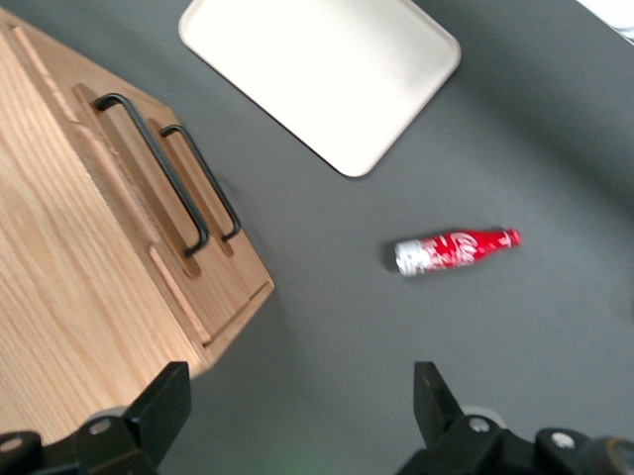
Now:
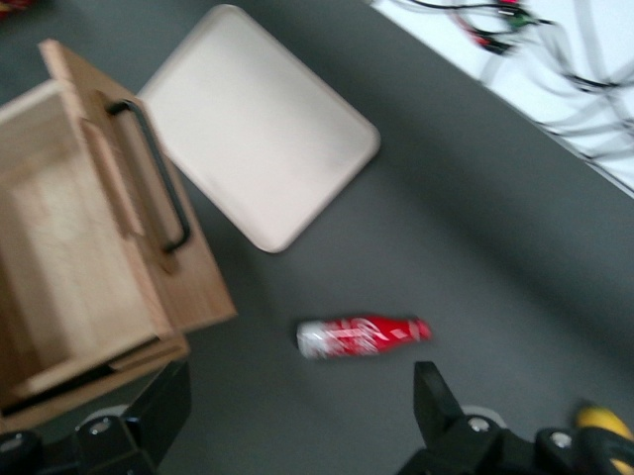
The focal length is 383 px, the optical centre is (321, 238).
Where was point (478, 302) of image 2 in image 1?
[558, 208]
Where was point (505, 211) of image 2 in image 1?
[582, 118]
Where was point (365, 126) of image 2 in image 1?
[444, 38]
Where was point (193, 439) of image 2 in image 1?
[290, 368]
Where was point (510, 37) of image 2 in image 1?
out of view
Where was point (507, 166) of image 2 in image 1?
[584, 73]
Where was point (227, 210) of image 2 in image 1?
[302, 136]
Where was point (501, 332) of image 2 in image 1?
[578, 233]
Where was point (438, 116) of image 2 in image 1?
[517, 24]
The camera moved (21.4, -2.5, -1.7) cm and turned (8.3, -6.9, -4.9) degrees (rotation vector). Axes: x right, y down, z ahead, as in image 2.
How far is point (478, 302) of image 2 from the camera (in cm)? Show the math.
Match in image 1: (558, 208)
Lens distortion: small
Corrected for the turn = (558, 208) rotated by (-8.3, 6.9, 4.9) degrees = (628, 288)
Disparity in x = 628 - 478 = 150 px
Pixels from centre = 628 - 321 = 307 px
Depth = (focal length * move right - pixels from centre * move ahead) / disparity = (383 * 21.4 - 307 * (-1.7)) / 150 = (8196.2 - (-521.9)) / 150 = 8718.1 / 150 = 58.1 cm
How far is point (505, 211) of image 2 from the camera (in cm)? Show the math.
Match in image 1: (582, 118)
Lens distortion: small
Corrected for the turn = (582, 118) rotated by (-8.3, 6.9, 4.9) degrees = (654, 194)
Disparity in x = 654 - 505 = 149 px
Pixels from centre = 654 - 321 = 333 px
Depth = (focal length * move right - pixels from centre * move ahead) / disparity = (383 * 21.4 - 333 * (-1.7)) / 149 = (8196.2 - (-566.1)) / 149 = 8762.3 / 149 = 58.8 cm
